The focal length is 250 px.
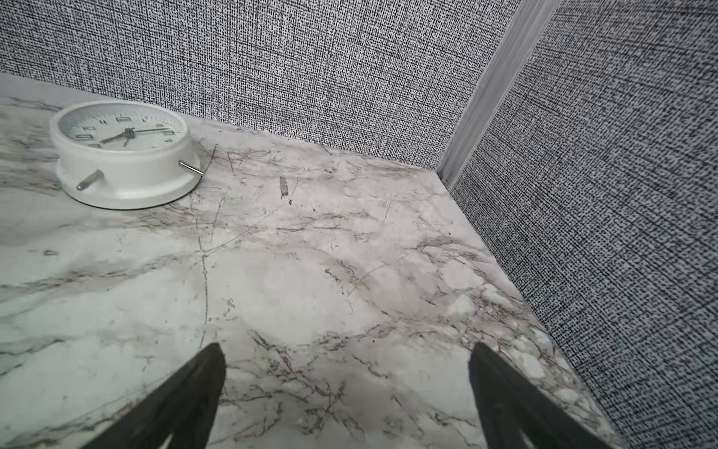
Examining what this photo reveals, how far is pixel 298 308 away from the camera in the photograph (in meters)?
0.209

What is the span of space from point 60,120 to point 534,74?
0.595 m

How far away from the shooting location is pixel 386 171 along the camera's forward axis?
446 mm

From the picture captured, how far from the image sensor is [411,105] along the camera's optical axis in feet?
1.582

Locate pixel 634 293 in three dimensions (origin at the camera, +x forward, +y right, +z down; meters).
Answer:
(0.262, 0.298, 0.076)

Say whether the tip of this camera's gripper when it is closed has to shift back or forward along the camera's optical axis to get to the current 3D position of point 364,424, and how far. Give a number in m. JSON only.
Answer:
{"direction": "forward", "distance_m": 0.068}

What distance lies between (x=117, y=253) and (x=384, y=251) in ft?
0.797

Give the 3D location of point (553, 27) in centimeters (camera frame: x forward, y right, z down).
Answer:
(38.3, 31.3, -27.0)

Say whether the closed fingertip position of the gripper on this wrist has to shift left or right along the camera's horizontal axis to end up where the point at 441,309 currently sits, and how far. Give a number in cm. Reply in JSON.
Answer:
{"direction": "right", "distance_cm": 9.4}

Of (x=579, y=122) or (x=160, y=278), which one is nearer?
(x=160, y=278)

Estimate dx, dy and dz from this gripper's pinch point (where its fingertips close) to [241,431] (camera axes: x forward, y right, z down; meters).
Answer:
(0.049, -0.060, 0.065)

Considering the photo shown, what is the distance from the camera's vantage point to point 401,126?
502mm

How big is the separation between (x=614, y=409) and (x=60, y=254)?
1.726 feet

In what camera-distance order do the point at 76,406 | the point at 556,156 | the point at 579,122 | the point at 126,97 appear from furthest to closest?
the point at 126,97
the point at 556,156
the point at 579,122
the point at 76,406

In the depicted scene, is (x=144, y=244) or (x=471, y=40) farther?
(x=471, y=40)

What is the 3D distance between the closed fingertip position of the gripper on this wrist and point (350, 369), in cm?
10.6

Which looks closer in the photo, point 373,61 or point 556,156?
point 556,156

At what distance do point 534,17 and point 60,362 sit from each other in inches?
25.91

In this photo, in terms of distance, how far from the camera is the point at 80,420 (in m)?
0.129

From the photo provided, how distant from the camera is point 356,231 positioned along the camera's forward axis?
0.995 feet

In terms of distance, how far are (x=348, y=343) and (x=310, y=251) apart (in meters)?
0.094

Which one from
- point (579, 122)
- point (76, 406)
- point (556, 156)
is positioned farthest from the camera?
point (556, 156)

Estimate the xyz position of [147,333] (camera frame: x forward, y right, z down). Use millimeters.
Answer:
(166, -133, 73)

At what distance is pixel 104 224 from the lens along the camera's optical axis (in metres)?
0.215

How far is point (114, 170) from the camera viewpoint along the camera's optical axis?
0.213 metres

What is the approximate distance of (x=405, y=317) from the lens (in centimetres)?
23.2

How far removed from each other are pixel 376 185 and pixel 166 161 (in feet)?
0.886
